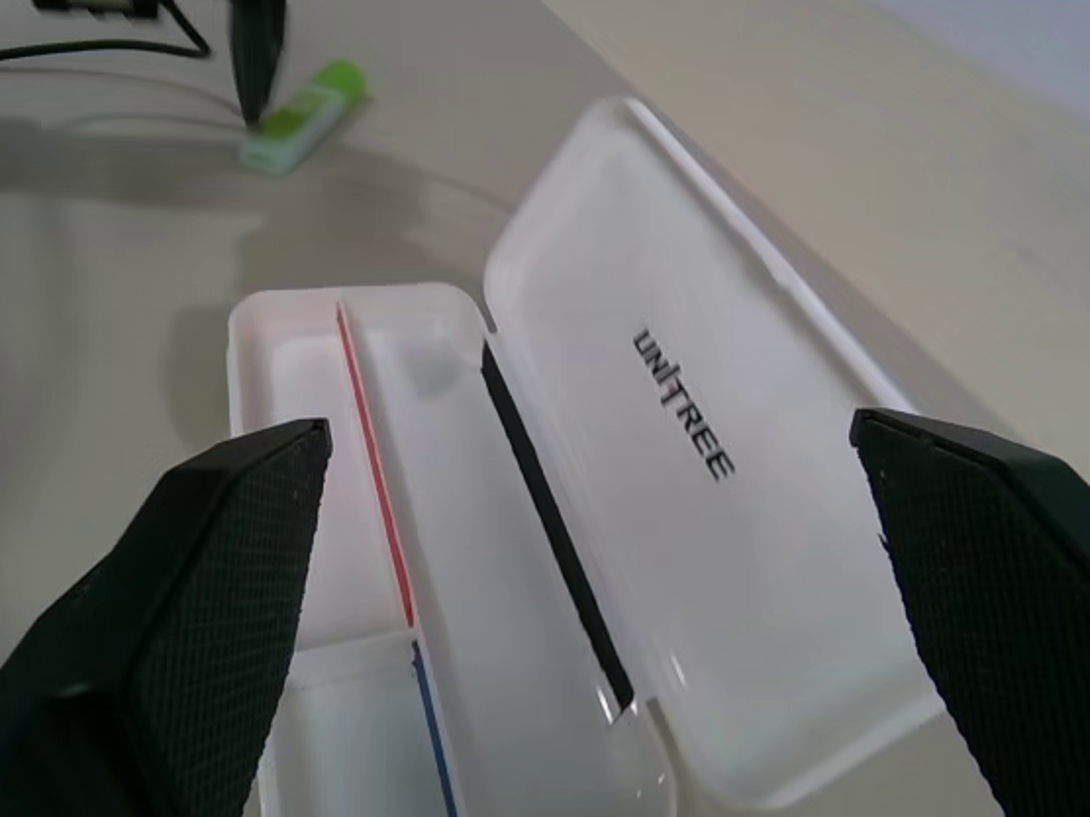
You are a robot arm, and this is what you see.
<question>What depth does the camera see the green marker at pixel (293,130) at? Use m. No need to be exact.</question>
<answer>I'd estimate 0.36 m.</answer>
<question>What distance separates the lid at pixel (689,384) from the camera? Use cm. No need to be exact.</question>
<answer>Its depth is about 22 cm.</answer>
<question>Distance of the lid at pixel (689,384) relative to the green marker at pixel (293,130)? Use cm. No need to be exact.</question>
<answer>That's roughly 25 cm.</answer>
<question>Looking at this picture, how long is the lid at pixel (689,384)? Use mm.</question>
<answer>My estimate is 197 mm.</answer>
